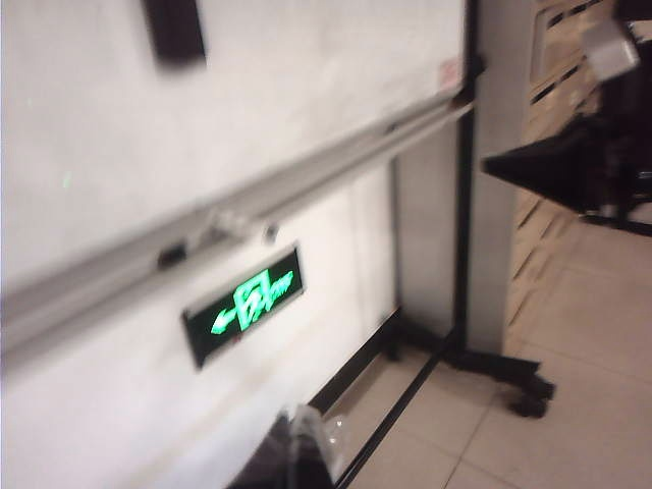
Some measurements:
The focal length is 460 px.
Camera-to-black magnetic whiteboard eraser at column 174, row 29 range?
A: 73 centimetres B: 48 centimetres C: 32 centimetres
B
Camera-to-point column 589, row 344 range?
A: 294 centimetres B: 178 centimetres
B
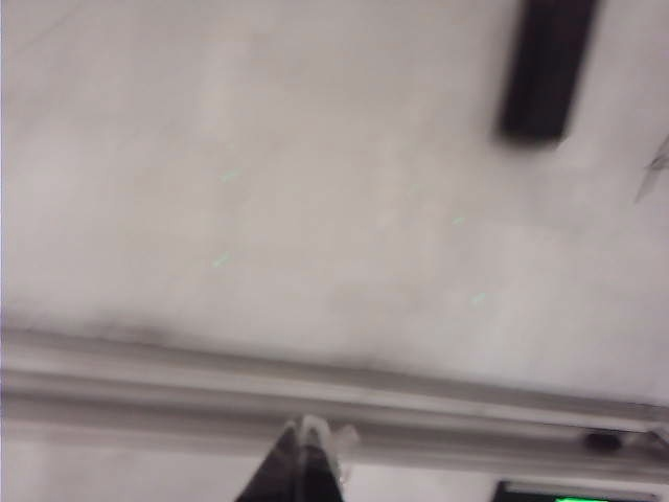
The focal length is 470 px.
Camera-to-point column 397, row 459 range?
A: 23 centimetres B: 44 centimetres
B
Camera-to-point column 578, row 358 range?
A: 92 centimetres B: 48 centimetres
B
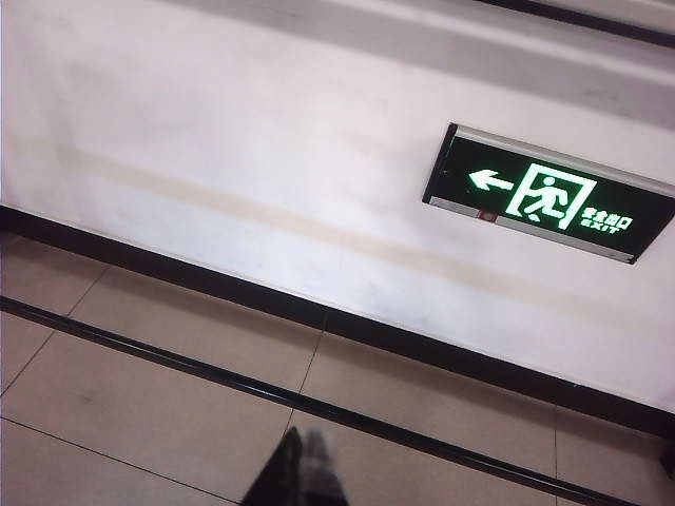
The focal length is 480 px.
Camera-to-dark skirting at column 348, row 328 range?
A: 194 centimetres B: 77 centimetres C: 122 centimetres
C
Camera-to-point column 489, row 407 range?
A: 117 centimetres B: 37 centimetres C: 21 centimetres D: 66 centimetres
A
